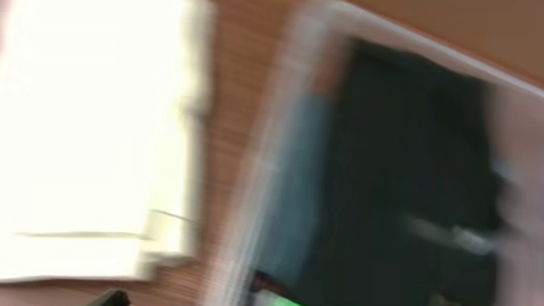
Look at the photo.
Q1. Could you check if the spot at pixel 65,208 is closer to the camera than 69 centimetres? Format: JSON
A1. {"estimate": true}

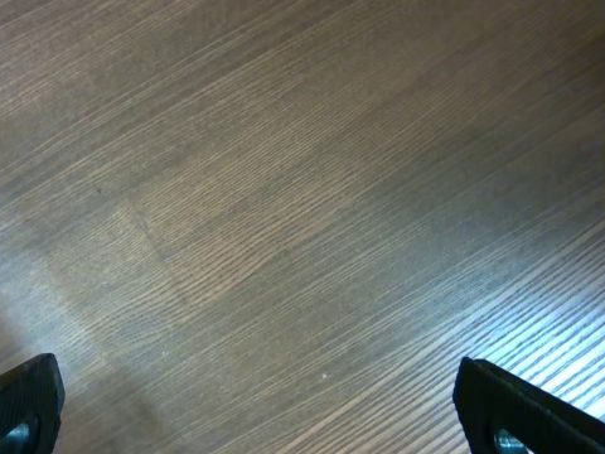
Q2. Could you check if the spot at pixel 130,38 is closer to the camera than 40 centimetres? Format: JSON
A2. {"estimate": true}

